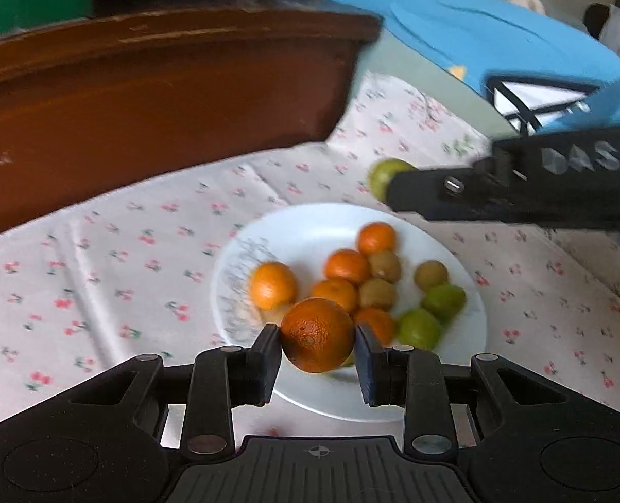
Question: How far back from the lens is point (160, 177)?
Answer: 34.3 centimetres

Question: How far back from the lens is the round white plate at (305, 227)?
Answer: 32.2 centimetres

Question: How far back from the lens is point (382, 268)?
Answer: 27.6 centimetres

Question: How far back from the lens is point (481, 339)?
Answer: 25.1 centimetres

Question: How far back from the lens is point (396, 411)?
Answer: 20.6 centimetres

